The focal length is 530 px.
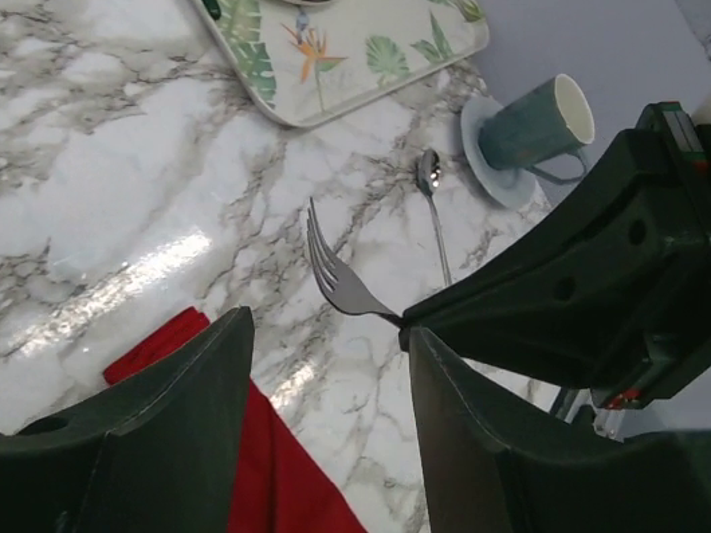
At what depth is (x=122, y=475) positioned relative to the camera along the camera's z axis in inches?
2.50

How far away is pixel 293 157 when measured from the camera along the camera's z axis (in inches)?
18.14

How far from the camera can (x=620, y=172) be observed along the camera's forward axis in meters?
0.166

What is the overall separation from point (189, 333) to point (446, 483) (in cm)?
28.1

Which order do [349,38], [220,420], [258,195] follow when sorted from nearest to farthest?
[220,420], [258,195], [349,38]

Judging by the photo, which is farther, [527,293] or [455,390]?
[527,293]

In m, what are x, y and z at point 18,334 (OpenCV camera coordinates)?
(-0.192, 0.039, 0.293)

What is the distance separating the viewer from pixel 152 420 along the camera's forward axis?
8.0cm

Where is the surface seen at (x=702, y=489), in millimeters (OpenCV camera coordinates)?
(21, 13, 31)

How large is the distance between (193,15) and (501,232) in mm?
414

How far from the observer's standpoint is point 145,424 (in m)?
0.077

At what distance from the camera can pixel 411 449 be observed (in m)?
0.463

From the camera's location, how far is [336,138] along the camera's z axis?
0.503 m

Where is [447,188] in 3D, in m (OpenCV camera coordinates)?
(0.104, -0.088, 0.599)

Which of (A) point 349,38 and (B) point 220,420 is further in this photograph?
(A) point 349,38

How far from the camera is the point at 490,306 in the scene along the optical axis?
0.667 ft

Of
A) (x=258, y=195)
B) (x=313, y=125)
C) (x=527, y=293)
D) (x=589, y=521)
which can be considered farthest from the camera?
(x=313, y=125)

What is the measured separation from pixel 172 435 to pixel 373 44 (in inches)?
21.93

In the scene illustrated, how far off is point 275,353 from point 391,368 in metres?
0.121

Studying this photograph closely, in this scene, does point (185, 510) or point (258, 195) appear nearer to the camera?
point (185, 510)

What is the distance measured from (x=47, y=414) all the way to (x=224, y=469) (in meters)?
0.235

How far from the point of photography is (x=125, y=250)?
13.57 inches

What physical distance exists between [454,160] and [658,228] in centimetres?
49.0
